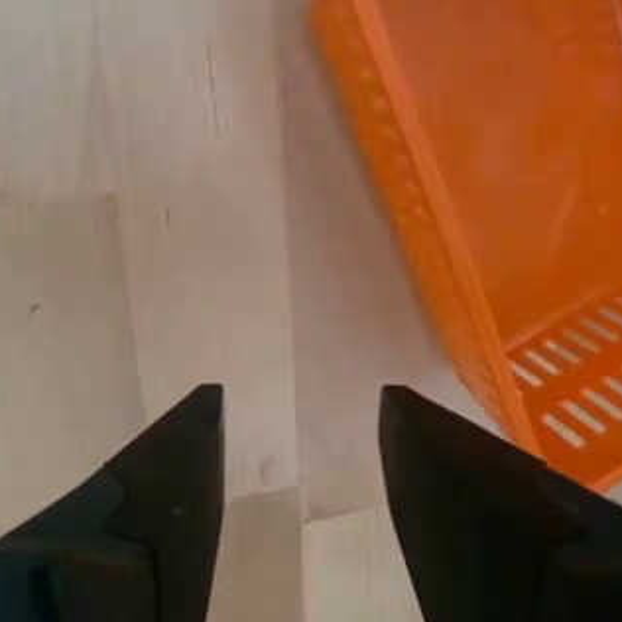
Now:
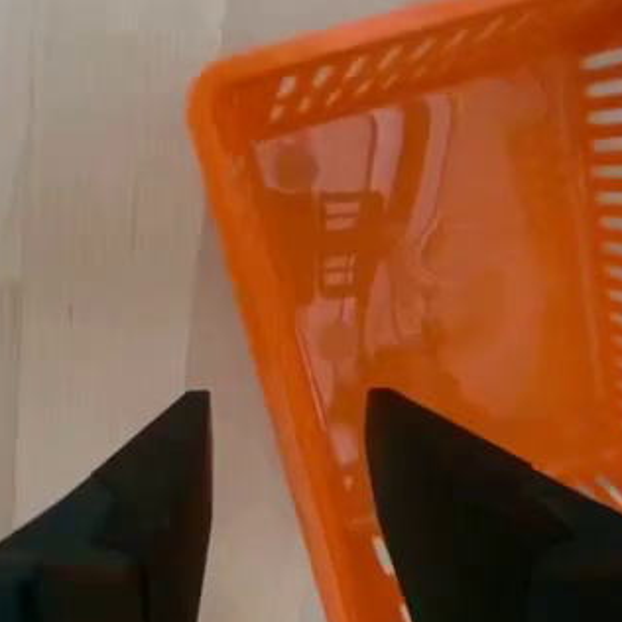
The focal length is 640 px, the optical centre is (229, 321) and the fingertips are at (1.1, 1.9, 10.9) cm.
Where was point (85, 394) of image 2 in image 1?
[195, 296]
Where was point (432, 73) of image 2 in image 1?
out of view
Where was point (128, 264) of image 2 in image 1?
[216, 154]
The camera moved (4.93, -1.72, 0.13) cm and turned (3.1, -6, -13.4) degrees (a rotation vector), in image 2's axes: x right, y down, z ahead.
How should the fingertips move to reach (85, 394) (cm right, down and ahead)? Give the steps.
Same point in image 1: (195, 296)
Lens distortion: small
With the camera's turn undone = (195, 296) rotated by (-3.1, 6, 13.4) degrees = (264, 331)
Disparity in x = 264 − 85 = 179 px
Pixels from centre = 264 − 229 = 35 px
Depth = (focal length × move right − pixels from centre × move ahead) / disparity = (640 × 4.93 − 35 × 0.13) / 179 = (3155.2 − 4.55) / 179 = 3150.65 / 179 = 17.6 cm
Right of the camera = (x − centre x) × depth / focal length = (85 − 229) × 17.6 / 640 = -4.0 cm
Down from the camera = (y − centre y) × depth / focal length = (394 − 321) × 17.6 / 640 = 2.0 cm
Offset = (right, down, depth) − fingertips = (-4.0, 2.0, 17.6) − (1.1, 1.9, 10.9) = (-5.1, 0.1, 6.7) cm
Between the fingers? no
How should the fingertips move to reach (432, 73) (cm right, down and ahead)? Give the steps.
Same point in image 1: out of view, so can't triangulate
Depth ≈ 15.0 cm
Right of the camera = (x − centre x) × depth / focal length = (432 − 229) × 15.0 / 640 = 4.8 cm
Down from the camera = (y − centre y) × depth / focal length = (73 − 321) × 15.0 / 640 = -5.8 cm
Offset = (right, down, depth) − fingertips = (4.8, -5.8, 15.0) − (1.1, 1.9, 10.9) = (3.7, -7.7, 4.1) cm
Between the fingers? no
